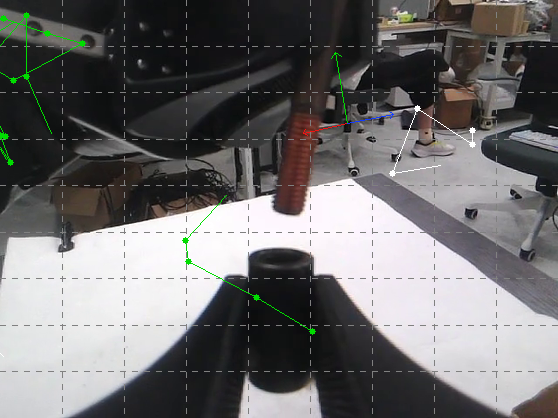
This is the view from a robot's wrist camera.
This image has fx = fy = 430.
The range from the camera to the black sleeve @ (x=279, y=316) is 10.6 cm.
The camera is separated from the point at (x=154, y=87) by 12.9 cm.
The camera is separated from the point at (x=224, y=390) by 7.4 cm.
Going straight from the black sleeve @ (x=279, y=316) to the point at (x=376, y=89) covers 235.2 cm.
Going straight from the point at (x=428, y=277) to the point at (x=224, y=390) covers 53.6 cm.
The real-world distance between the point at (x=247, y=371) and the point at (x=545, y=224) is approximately 212.7 cm.
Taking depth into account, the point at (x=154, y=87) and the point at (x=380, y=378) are 10.1 cm apart.
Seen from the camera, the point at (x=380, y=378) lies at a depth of 7.1 cm.
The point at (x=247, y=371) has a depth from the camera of 11.1 cm.
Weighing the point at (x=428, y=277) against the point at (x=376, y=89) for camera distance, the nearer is the point at (x=428, y=277).
